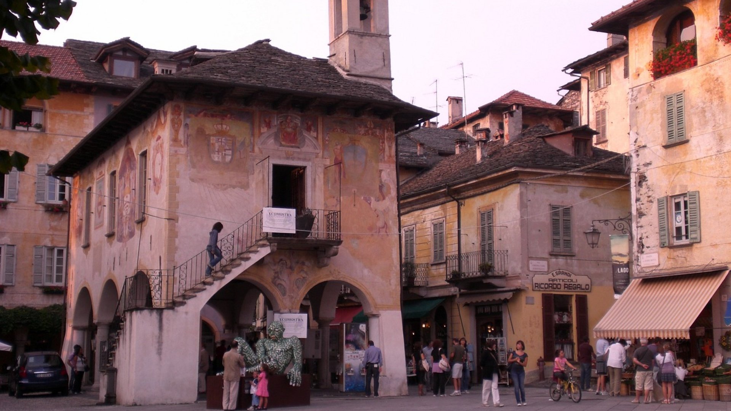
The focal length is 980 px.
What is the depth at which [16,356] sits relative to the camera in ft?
127

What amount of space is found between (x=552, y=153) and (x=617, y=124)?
11875 mm

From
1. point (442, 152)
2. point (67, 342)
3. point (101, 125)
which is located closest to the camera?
point (101, 125)

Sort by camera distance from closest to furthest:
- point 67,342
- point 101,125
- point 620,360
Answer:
point 620,360 < point 101,125 < point 67,342

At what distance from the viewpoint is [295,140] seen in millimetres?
26297

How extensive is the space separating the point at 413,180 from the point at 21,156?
32525mm

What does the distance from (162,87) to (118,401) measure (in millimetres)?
7858

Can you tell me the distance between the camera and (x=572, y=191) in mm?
32531

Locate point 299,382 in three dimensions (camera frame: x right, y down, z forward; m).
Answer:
(-1.44, 3.87, 21.31)

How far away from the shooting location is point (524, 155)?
32.8m

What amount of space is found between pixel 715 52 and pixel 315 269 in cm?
1177

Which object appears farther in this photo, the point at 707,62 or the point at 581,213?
the point at 581,213

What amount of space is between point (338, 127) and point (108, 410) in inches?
383

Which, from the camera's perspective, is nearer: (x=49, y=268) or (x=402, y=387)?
(x=402, y=387)

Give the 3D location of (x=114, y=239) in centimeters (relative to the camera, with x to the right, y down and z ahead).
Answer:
(-771, 105, 3002)

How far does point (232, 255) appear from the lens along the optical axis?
25.0 meters

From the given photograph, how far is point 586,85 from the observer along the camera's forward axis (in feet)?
153

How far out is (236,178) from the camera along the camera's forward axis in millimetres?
25453

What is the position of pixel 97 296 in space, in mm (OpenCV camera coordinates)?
(-8676, 2937, 31609)

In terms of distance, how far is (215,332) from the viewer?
1572 inches

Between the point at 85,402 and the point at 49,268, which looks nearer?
the point at 85,402

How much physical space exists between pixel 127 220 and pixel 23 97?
2102 cm

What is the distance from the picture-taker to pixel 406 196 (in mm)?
37906
